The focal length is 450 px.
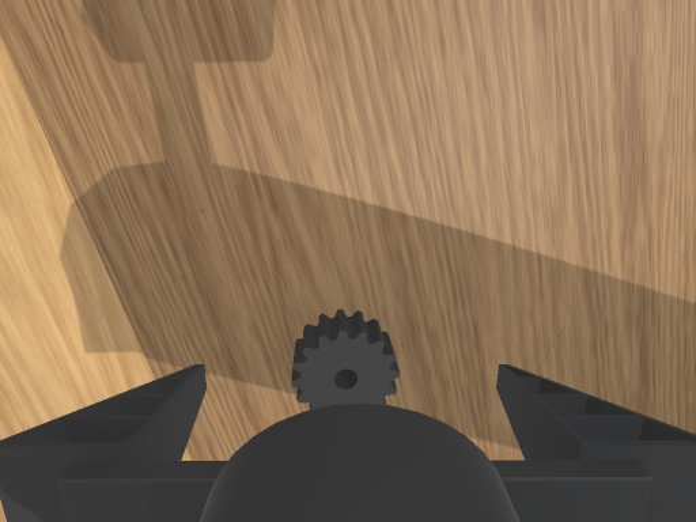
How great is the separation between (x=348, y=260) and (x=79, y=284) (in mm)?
103

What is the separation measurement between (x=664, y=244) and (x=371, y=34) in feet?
0.457

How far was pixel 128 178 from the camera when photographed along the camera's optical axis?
15.7 cm

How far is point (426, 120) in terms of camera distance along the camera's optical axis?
6.16 inches

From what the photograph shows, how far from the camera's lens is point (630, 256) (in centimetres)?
17.8

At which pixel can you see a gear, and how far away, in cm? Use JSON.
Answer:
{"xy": [344, 354], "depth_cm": 16.4}

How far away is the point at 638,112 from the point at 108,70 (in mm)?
183

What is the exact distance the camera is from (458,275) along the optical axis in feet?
0.579

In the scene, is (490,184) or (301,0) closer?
(301,0)

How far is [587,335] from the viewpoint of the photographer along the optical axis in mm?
189

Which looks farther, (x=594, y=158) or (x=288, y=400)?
(x=288, y=400)

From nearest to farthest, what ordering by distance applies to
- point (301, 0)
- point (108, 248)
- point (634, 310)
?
point (301, 0)
point (108, 248)
point (634, 310)

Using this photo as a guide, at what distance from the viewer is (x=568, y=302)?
0.602 ft

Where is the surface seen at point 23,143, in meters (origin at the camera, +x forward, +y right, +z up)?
(0.152, -0.110, 0.040)

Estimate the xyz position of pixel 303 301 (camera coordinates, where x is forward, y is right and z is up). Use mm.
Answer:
(176, -17, -16)

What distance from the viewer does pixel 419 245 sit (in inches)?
6.75

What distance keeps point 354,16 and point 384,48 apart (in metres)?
0.014

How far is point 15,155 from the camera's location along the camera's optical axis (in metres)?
0.153
